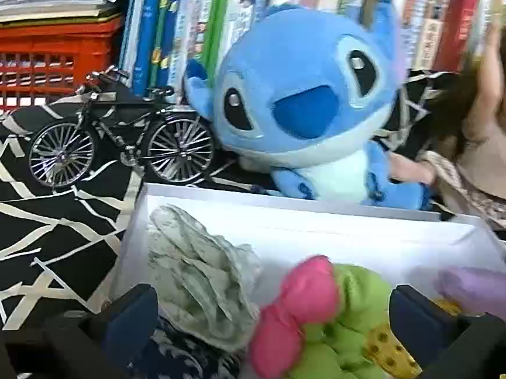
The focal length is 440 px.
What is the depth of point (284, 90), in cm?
29.7
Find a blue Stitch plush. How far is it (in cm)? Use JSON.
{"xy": [308, 109], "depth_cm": 30.4}
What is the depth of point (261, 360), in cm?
20.9
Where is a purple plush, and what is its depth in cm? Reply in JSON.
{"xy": [484, 290], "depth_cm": 26.6}
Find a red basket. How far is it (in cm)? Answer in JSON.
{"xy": [16, 56], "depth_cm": 34.6}
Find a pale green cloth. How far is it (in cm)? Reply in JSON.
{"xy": [203, 278], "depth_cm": 22.4}
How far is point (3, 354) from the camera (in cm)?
6.8
